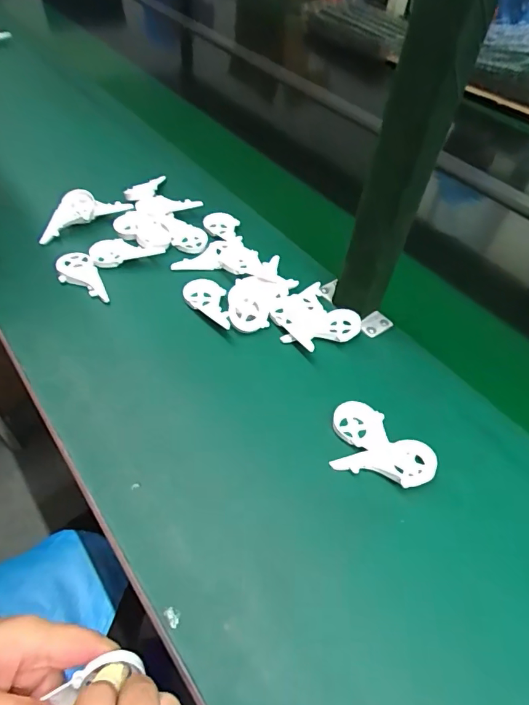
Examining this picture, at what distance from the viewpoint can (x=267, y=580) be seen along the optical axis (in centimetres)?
36.4

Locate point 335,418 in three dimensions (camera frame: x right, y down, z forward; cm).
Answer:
(7.2, 6.7, 45.4)

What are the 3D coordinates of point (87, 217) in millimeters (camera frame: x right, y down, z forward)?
(-246, -188, 619)

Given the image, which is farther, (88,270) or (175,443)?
(88,270)

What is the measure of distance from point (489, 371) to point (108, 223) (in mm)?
541

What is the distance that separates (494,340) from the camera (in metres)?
0.559

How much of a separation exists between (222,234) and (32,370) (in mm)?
312

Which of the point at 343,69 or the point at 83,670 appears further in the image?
the point at 343,69

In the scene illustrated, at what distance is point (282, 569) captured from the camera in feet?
1.219

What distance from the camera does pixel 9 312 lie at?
517mm

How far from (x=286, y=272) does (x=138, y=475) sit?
1.037ft

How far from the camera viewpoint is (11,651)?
26.2cm

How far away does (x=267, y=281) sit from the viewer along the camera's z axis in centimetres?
55.9

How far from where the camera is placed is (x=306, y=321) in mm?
526

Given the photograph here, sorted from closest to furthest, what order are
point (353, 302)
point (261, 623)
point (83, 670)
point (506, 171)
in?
point (83, 670) < point (261, 623) < point (353, 302) < point (506, 171)

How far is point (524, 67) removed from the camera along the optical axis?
1003 mm

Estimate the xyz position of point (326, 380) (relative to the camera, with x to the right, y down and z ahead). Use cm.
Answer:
(6.8, 3.0, 48.5)

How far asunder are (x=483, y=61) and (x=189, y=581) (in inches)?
49.82

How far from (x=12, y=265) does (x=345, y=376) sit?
1.442ft

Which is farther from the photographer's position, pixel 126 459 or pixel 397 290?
pixel 397 290

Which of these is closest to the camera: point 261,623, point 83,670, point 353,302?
point 83,670

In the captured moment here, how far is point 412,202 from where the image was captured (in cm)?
41.2

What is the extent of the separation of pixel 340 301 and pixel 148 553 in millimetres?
348
